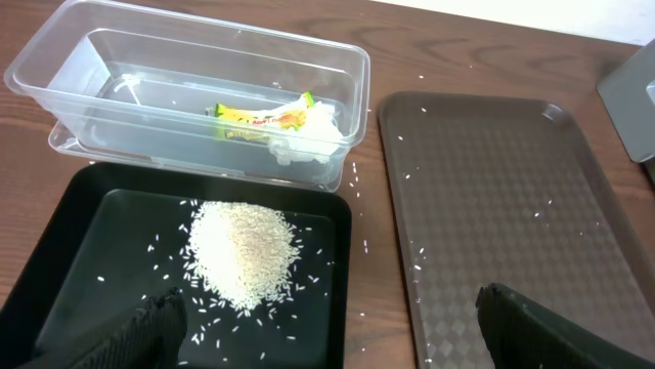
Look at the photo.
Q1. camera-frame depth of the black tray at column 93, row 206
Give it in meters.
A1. around 0.336 m

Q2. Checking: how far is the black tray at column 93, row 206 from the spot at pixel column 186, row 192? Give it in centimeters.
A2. around 9.1 cm

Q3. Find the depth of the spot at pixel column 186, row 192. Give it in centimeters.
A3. around 35.5 cm

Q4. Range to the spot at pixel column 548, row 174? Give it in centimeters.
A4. around 44.4 cm

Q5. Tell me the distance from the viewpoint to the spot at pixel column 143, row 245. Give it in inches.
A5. around 12.9 in

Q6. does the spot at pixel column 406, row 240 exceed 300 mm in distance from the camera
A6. yes

